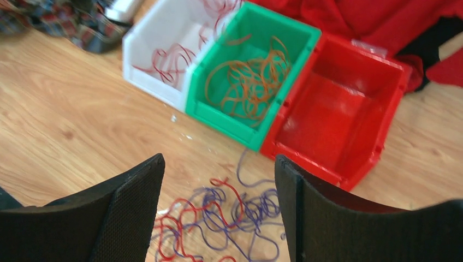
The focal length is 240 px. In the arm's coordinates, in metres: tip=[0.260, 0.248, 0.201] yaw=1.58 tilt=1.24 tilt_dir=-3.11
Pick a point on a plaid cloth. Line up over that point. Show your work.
Plaid cloth: at (72, 19)
Spot straight below the gripper: (233, 193)
Gap right in the image ≈ -0.291 m
Gap up in the image ≈ 0.304 m
Image right, in the arm's axes = (cos(yaw), sin(yaw)) = (cos(1.58), sin(1.58)) = (-0.009, 1.000)
Image up, in the arm's axes = (-sin(yaw), cos(yaw)) = (-1.000, -0.009)
Move = gap right × image right + gap up × image up = -0.291 × (-0.009, 1.000) + 0.304 × (-1.000, -0.009) = (-0.301, -0.294) m
New position = tip + move = (0.260, 0.248) + (-0.301, -0.294) = (-0.041, -0.046) m
Distance to move = √((-0.301)² + (-0.294)²) = 0.421 m
Lined up before moving (within 0.02 m)? 0.421 ≥ 0.02, so no
